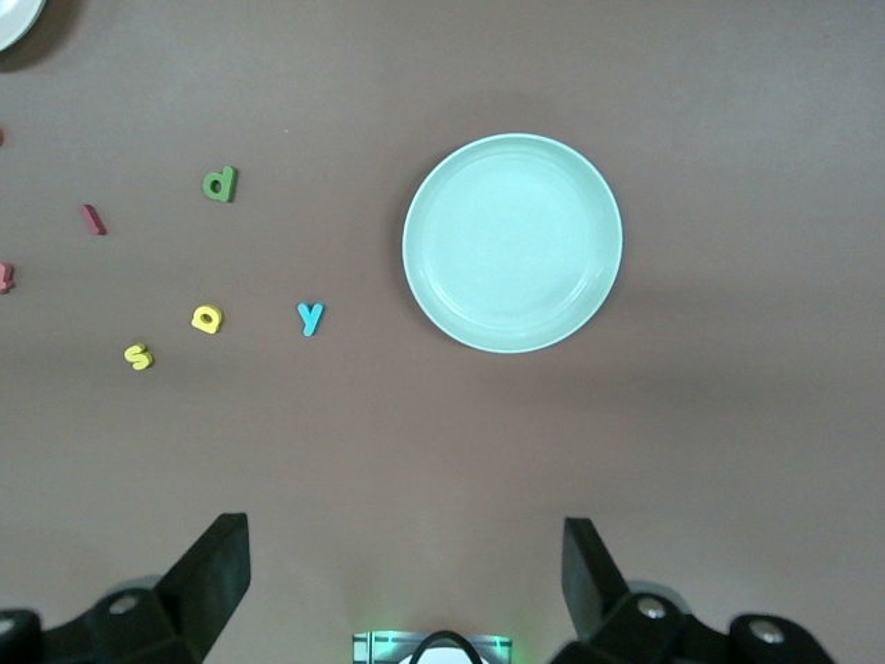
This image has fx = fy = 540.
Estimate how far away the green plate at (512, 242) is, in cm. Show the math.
Real size ≈ 20.0 cm
Edges: (513, 133), (513, 353)
Size in the image = 353 - 133 = 220 px
Depth = focal length * real size / size in the image = 540 * 20.0 / 220 = 49.1 cm
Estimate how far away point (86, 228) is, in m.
0.501
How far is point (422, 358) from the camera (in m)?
0.545
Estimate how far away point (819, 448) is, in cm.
58.1
